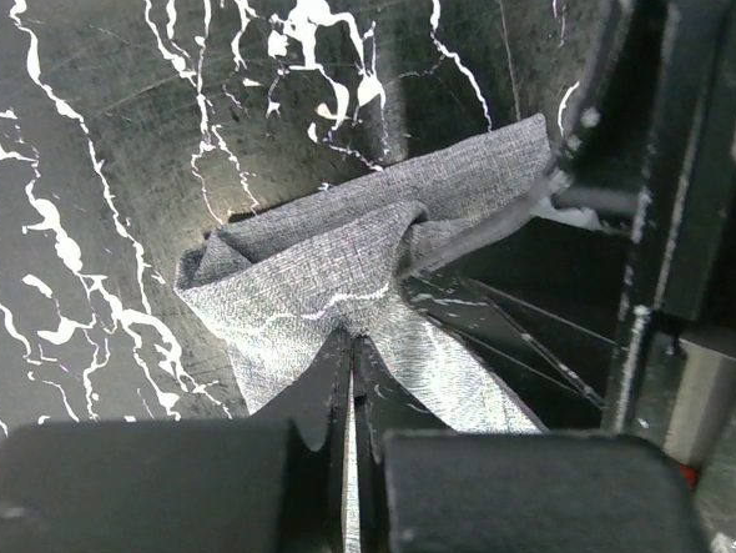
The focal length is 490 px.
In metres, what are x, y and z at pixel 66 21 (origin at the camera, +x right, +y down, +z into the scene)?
(-0.100, -0.085, 0.160)

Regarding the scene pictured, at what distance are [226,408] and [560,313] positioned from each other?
0.497 feet

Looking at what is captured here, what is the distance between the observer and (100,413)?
0.669 ft

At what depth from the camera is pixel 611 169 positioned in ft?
0.232

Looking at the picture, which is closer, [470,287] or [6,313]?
[470,287]

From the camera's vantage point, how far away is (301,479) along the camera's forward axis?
0.146ft

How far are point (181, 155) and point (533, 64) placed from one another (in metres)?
0.127

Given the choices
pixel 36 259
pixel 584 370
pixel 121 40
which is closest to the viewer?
pixel 584 370

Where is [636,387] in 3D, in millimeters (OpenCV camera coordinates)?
(42, 17, 76)

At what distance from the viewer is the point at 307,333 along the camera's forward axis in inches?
6.01

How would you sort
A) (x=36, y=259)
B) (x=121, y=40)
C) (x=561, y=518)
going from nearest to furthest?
(x=561, y=518) → (x=121, y=40) → (x=36, y=259)

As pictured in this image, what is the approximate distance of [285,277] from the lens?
0.486 ft

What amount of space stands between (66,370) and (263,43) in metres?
0.151

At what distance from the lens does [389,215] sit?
0.148 metres

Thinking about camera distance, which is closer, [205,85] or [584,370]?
[584,370]

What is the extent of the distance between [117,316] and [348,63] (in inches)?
5.14

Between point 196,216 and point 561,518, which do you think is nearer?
point 561,518

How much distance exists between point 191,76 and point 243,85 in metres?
0.018

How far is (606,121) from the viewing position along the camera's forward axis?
0.211 ft

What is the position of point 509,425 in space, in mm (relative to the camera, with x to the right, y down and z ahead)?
(48, 50, 163)

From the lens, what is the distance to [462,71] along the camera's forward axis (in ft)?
0.548

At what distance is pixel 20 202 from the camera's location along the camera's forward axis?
17.7 centimetres

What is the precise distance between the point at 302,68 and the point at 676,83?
138mm
